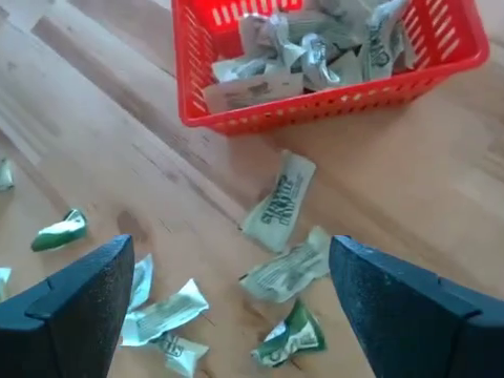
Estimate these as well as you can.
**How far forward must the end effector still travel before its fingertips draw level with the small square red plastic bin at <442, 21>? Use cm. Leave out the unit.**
10.4

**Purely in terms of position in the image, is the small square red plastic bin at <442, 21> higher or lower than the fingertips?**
higher

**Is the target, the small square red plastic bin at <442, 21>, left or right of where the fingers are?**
right

